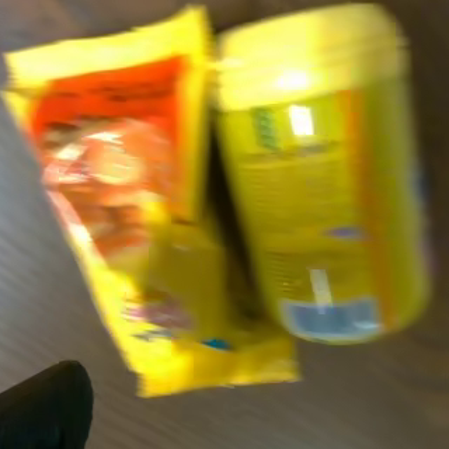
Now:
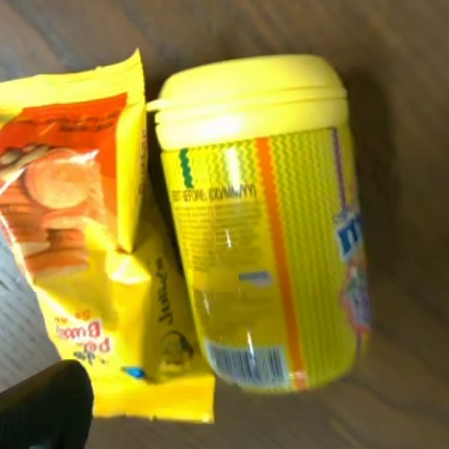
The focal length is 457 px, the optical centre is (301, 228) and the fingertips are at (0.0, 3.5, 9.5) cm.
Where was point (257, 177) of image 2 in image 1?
[341, 131]
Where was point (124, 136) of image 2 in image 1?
[186, 101]
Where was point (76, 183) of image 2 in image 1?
[136, 155]
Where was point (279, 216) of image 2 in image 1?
[364, 170]
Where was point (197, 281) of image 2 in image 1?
[276, 243]
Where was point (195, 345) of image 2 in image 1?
[261, 311]
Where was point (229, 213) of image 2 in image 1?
[312, 171]
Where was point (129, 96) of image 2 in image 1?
[185, 57]
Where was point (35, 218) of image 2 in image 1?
[93, 196]
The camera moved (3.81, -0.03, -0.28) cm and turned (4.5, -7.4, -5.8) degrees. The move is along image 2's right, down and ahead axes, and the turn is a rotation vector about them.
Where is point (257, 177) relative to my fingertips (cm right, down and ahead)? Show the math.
Same point in image 1: (341, 131)
Lens distortion: small
Corrected for the turn = (341, 131) rotated by (-4.5, 7.4, 5.8) degrees = (408, 174)
Parallax in x = 408 - 257 = 151 px
Pixels from centre = 408 - 301 = 107 px
Depth = (focal length * move right - pixels from centre * move ahead) / parallax = (457 * 3.81 - 107 * (-0.28)) / 151 = (1741.17 - (-29.96)) / 151 = 1771.13 / 151 = 11.7 cm
Right of the camera = (x - centre x) * depth / focal length = (257 - 301) * 11.7 / 457 = -1.1 cm
Down from the camera = (y - centre y) * depth / focal length = (177 - 228) * 11.7 / 457 = -1.3 cm
From the fingertips = (right, down, depth) - fingertips = (-1.1, -1.3, 11.7) - (0.0, 3.5, 9.5) = (-1.1, -4.8, 2.2) cm
Is that point where the fingertips would close? no
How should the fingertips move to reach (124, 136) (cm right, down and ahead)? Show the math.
Same point in image 1: (186, 101)
Lens distortion: small
Corrected for the turn = (186, 101) rotated by (-4.5, 7.4, 5.8) degrees = (260, 134)
Parallax in x = 260 - 124 = 136 px
Pixels from centre = 260 - 301 = -41 px
Depth = (focal length * move right - pixels from centre * move ahead) / parallax = (457 * 3.81 - (-41) * (-0.28)) / 136 = (1741.17 - 11.48) / 136 = 1729.69 / 136 = 12.7 cm
Right of the camera = (x - centre x) * depth / focal length = (124 - 301) * 12.7 / 457 = -4.9 cm
Down from the camera = (y - centre y) * depth / focal length = (136 - 228) * 12.7 / 457 = -2.6 cm
From the fingertips = (right, down, depth) - fingertips = (-4.9, -2.6, 12.7) - (0.0, 3.5, 9.5) = (-4.9, -6.1, 3.2) cm
Is that point where the fingertips would close? no
